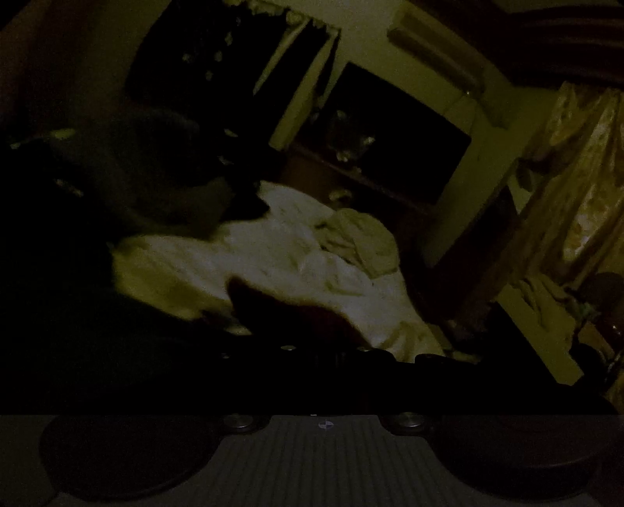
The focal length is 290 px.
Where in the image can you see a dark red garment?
[296, 316]

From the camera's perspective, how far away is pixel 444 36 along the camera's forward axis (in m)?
1.666

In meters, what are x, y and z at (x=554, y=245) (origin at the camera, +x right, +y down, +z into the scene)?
(1.363, -0.112, 1.303)

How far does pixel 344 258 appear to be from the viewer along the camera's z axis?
821 millimetres

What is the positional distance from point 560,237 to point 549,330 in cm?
78.0

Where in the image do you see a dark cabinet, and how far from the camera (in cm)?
(390,140), 181.8 cm

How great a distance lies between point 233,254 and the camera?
46.0 cm

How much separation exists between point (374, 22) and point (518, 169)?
1596mm

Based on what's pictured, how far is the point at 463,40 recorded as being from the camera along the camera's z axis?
5.498 feet

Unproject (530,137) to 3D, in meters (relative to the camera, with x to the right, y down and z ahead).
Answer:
(1.611, -0.975, 1.666)

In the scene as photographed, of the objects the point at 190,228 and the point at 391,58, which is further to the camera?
the point at 391,58

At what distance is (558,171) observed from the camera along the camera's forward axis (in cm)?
144.2

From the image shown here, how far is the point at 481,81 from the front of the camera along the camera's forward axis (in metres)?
1.858

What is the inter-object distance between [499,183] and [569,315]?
54.62 inches

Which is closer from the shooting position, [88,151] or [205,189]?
[88,151]

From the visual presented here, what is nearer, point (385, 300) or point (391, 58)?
point (385, 300)

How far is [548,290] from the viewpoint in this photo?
3.277 feet

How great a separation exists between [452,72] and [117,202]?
249.6 centimetres

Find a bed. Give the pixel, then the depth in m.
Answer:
(273, 249), 0.662 m

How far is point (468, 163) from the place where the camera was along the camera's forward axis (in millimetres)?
2231

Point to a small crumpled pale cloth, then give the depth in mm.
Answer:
(358, 238), 886 mm

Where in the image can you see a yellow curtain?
(585, 187)
